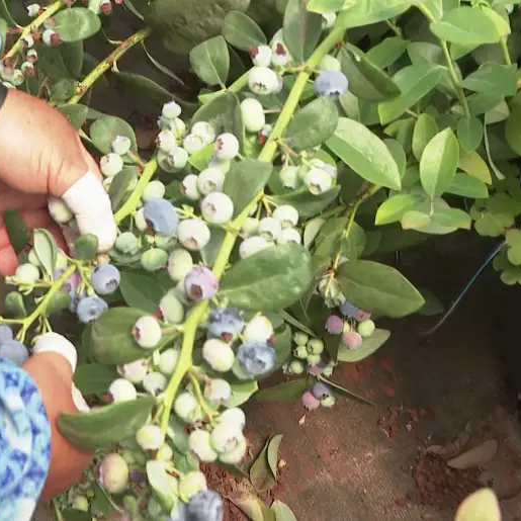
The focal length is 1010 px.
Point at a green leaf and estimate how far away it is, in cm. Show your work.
Pixel: (105, 423)
Endpoints: (62, 434), (156, 403)
Size in pixels = √((156 - 62)² + (434 - 403)²) = 99 px
Actual size ≈ 4.9 cm
Distance = focal length × actual size / size in pixels = 1010 × 4.9 / 99 = 50.0 cm
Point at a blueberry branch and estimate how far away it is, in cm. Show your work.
Pixel: (239, 224)
Endpoints: (160, 454), (339, 26)
Size in pixels = √((339 - 160)² + (454 - 26)²) = 464 px
Actual size ≈ 24.6 cm
Distance = focal length × actual size / size in pixels = 1010 × 24.6 / 464 = 53.5 cm
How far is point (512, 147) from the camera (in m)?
0.641
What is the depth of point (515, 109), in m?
0.638
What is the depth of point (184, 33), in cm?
67.8
